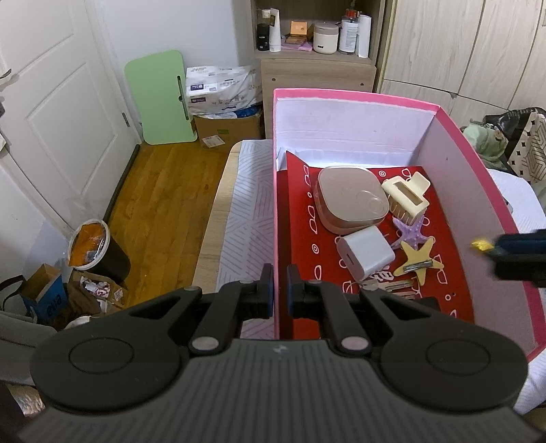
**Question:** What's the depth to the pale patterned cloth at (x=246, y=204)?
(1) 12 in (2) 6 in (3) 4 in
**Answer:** (1)

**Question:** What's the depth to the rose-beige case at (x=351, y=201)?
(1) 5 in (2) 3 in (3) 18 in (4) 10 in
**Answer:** (4)

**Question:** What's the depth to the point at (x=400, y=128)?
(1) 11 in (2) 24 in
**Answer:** (1)

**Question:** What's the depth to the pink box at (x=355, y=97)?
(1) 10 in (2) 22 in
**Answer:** (1)

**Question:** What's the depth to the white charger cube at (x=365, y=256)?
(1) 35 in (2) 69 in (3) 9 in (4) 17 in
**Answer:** (3)

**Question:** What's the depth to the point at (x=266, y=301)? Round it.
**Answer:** 4 in

